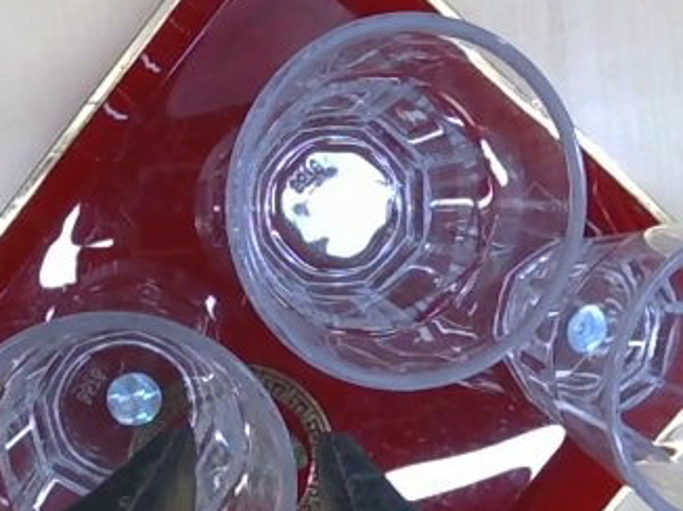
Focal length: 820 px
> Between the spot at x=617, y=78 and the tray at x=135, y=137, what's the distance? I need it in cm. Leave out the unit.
12.5
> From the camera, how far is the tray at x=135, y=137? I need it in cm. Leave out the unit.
19.5
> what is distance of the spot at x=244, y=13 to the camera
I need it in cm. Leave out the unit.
19.8
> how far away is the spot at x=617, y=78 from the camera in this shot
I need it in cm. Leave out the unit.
22.5
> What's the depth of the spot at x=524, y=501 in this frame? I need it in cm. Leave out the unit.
22.4
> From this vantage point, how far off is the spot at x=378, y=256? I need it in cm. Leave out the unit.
20.1
